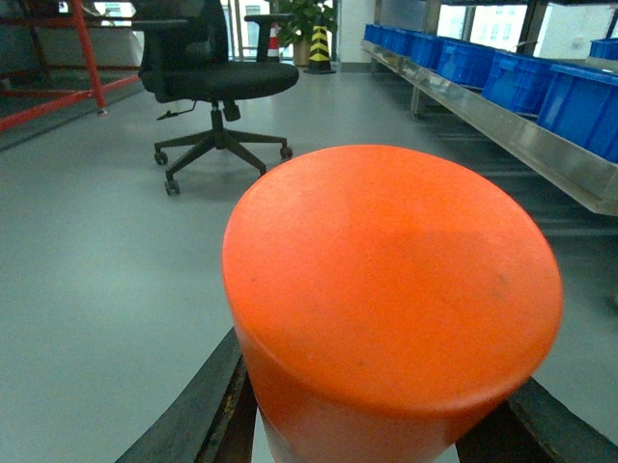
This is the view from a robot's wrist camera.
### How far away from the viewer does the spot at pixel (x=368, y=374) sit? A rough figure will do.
Around 0.06 metres.

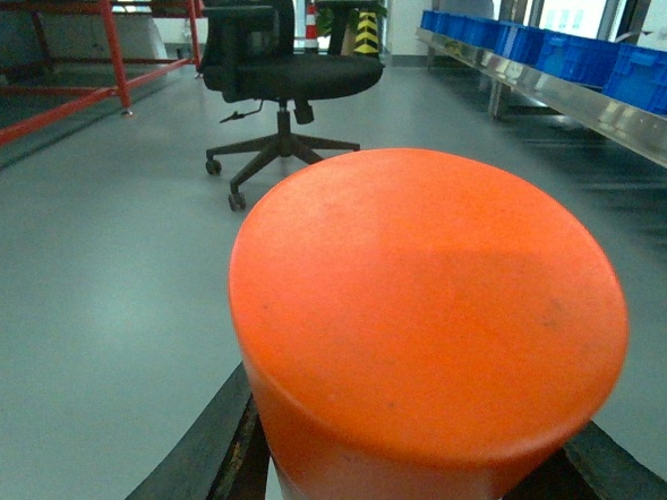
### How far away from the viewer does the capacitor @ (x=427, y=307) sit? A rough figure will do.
Around 0.06 metres.

